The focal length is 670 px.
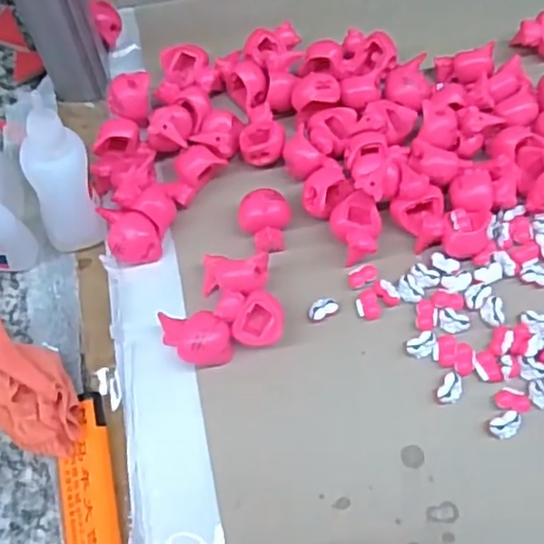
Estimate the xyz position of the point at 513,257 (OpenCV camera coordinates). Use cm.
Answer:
(11.9, -0.7, 32.9)

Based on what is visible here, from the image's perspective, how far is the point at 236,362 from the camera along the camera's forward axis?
316mm

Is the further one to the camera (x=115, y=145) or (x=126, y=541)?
(x=115, y=145)

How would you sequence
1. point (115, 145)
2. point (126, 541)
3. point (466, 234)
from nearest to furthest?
point (126, 541), point (466, 234), point (115, 145)

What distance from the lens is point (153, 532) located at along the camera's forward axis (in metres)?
0.29

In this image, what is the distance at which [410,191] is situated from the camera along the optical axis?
32.2cm

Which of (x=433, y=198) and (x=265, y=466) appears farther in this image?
(x=433, y=198)

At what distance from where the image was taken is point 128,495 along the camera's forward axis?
0.30 meters

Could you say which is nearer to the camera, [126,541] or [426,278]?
[126,541]

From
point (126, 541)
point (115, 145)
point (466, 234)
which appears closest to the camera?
point (126, 541)

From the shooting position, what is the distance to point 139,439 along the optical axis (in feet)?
1.00

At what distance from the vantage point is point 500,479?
29.3cm

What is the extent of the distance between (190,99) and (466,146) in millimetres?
147

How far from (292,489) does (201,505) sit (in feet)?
0.14

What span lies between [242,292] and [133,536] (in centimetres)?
11.8

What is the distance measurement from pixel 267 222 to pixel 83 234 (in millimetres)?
93

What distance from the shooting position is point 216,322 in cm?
30.5

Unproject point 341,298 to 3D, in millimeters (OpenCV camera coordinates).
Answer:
(34, 13, 326)

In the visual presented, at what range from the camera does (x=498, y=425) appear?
0.30 meters

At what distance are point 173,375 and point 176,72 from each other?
16.9cm

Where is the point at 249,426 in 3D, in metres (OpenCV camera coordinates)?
(-0.010, 0.071, 0.306)

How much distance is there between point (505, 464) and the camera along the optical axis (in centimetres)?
29.6

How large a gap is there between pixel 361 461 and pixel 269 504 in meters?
0.04
